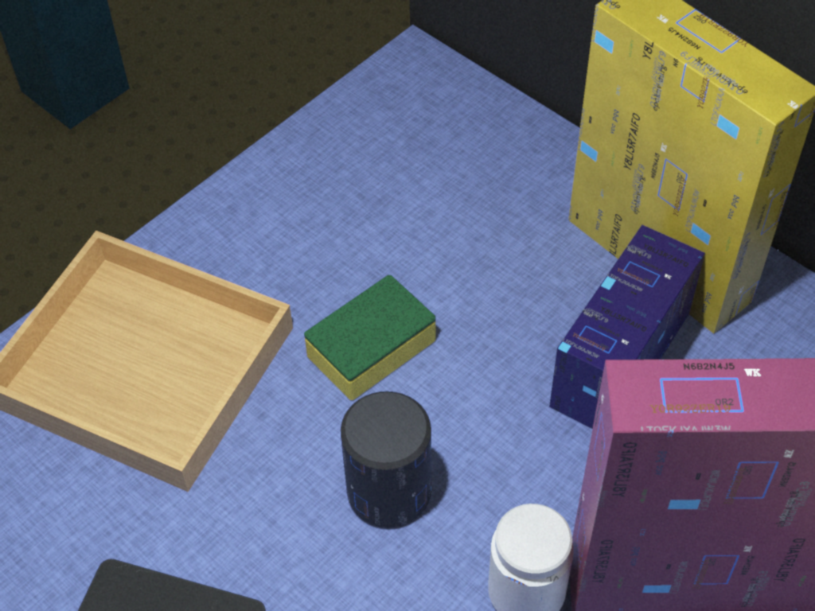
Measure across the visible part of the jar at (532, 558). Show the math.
Real size ≈ 6.3 cm
Endpoints: (490, 555), (572, 561)
Size in pixels = sqrt((572 - 490)^2 + (561 - 555)^2) = 82 px
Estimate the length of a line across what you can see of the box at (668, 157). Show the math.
Real size ≈ 20.0 cm
Endpoints: (580, 129), (786, 196)
Size in pixels = sqrt((786 - 580)^2 + (196 - 129)^2) = 217 px
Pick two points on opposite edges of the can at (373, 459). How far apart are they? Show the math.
Real size ≈ 7.1 cm
Endpoints: (343, 459), (430, 459)
Size in pixels = 430 - 343 = 87 px
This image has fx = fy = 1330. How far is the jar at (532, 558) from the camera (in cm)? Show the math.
Depth = focal length * real size / size in pixels = 1330 * 6.3 / 82 = 102.2 cm
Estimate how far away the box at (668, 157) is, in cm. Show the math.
Depth = focal length * real size / size in pixels = 1330 * 20.0 / 217 = 122.6 cm
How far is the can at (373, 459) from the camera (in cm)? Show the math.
Depth = focal length * real size / size in pixels = 1330 * 7.1 / 87 = 108.5 cm
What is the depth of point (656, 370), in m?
0.879
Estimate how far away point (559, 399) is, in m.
1.201
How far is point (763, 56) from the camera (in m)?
1.082
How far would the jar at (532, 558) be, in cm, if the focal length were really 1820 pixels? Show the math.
Depth = focal length * real size / size in pixels = 1820 * 6.3 / 82 = 139.8 cm
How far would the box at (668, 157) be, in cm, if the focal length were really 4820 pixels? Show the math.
Depth = focal length * real size / size in pixels = 4820 * 20.0 / 217 = 444.2 cm
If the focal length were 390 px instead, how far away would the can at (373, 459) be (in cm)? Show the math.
Depth = focal length * real size / size in pixels = 390 * 7.1 / 87 = 31.8 cm
